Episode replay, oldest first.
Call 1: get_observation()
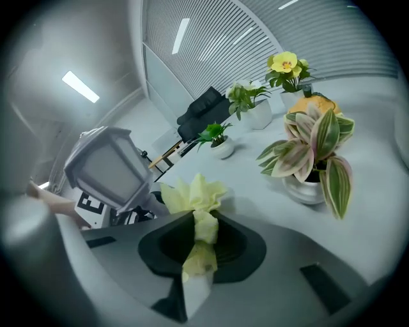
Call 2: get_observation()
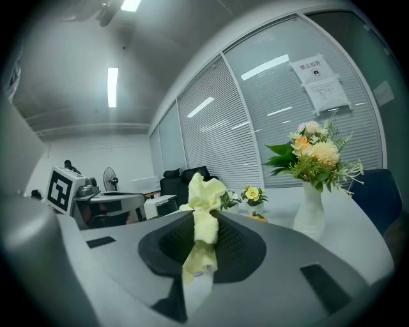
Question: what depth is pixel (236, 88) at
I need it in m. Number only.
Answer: 0.833

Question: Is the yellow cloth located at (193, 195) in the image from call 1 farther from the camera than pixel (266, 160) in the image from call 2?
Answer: nope

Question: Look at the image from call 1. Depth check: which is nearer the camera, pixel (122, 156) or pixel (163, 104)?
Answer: pixel (122, 156)

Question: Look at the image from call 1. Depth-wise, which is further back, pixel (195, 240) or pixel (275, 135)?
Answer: pixel (275, 135)

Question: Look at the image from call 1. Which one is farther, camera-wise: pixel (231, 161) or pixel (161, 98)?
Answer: pixel (161, 98)

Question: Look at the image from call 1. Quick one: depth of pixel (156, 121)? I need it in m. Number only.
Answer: 2.912

